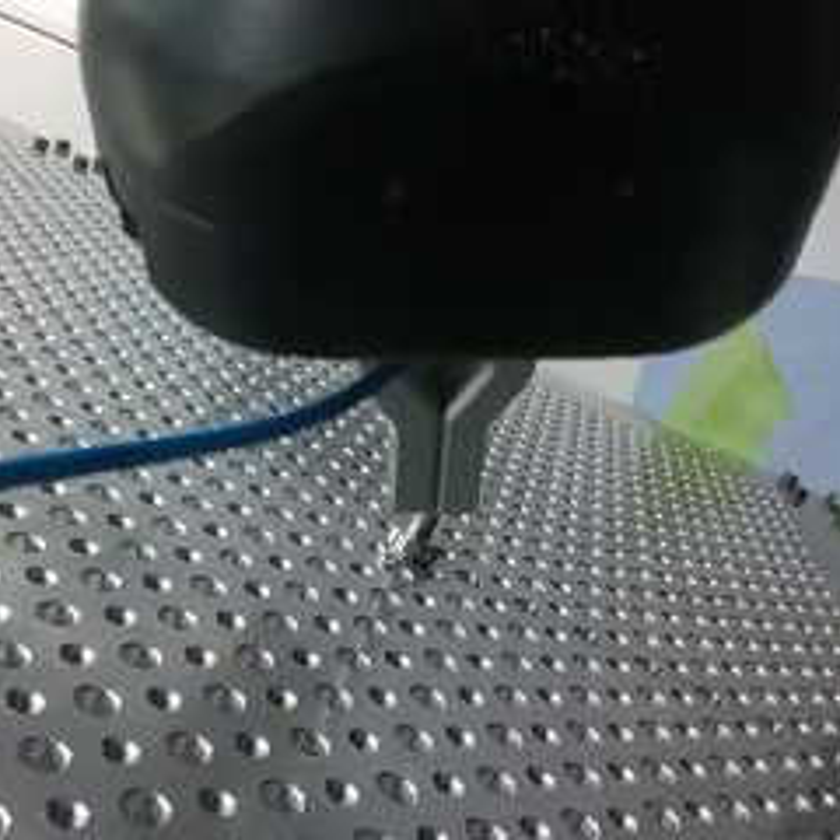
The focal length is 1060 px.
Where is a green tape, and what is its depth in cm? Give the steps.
Pixel: (729, 411)
Opposite edges: (696, 367), (787, 418)
Apparent span = sqrt((787 - 696)^2 + (418 - 367)^2) = 104 px
True span ≈ 6.8 cm
Depth = focal length * true span / apparent span = 1060 * 6.8 / 104 = 69.3 cm
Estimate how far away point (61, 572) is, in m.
0.24
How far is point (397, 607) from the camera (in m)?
0.29
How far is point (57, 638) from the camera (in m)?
0.22
